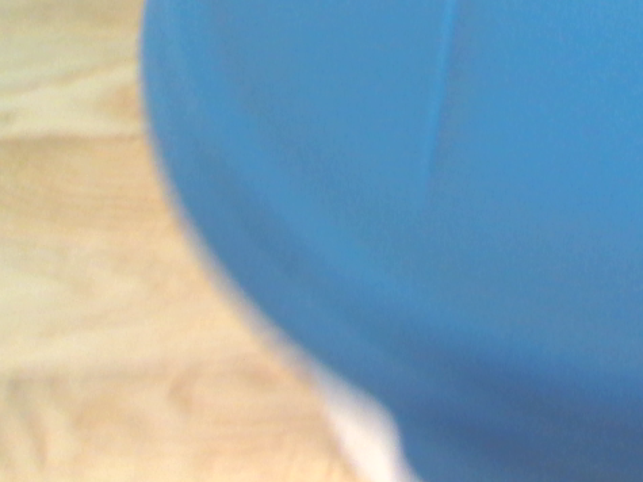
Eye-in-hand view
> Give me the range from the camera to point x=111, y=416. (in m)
0.294 meters
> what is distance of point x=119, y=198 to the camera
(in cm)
32.9 centimeters
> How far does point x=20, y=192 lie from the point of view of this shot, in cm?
33.3 centimeters
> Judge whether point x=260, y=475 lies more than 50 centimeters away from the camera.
no
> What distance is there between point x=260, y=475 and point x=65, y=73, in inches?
7.4 inches
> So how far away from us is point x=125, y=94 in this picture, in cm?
34.9 centimeters
